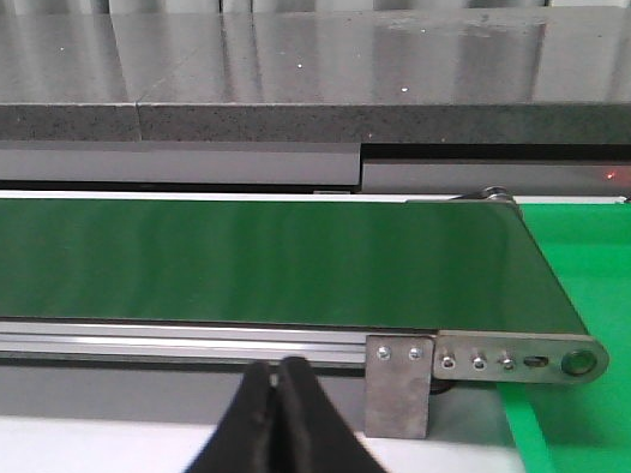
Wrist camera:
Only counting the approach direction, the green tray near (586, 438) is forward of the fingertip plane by 16.8 cm.
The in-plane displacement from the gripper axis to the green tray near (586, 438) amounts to 16.5 cm to the right and 14.0 cm down.
